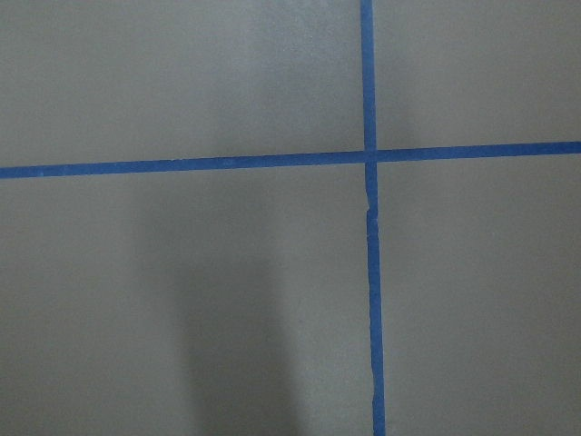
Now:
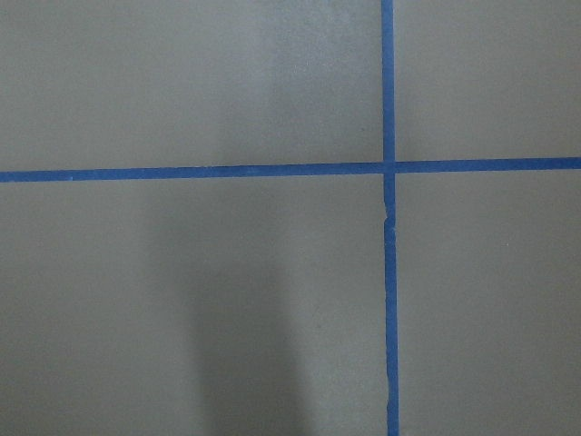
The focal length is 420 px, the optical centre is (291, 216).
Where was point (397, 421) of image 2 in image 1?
[383, 415]
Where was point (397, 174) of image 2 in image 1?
[378, 163]
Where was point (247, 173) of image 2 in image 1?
[224, 165]
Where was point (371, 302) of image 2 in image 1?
[355, 296]
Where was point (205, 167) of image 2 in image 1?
[181, 160]
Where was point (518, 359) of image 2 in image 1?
[506, 350]
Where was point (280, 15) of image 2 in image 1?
[255, 0]
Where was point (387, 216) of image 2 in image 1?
[369, 207]
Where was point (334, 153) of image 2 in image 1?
[314, 143]
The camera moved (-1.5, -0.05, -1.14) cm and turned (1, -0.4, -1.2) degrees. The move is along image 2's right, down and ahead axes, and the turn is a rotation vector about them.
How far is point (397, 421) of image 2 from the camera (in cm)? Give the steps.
In image 1: (383, 415)
Lens distortion: small
With the camera's turn undone = (383, 415) rotated by (-1, 0.4, 1.2) degrees = (383, 426)
Disparity in x = 383 - 397 = -14 px
Pixels from centre = 383 - 291 = 92 px
Depth = (focal length · move right - pixels from centre · move ahead) / disparity = (420 · (-1.5) - 92 · (-1.14)) / (-14) = (-630 - (-104.88)) / (-14) = -525.12 / (-14) = 37.5 cm
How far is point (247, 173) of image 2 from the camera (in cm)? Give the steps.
In image 1: (224, 165)
Lens distortion: small
With the camera's turn undone = (224, 165) rotated by (-1, 0.4, 1.2) degrees = (228, 171)
Disparity in x = 228 - 247 = -19 px
Pixels from centre = 228 - 291 = -63 px
Depth = (focal length · move right - pixels from centre · move ahead) / disparity = (420 · (-1.5) - (-63) · (-1.14)) / (-19) = (-630 - 71.82) / (-19) = -701.82 / (-19) = 36.9 cm
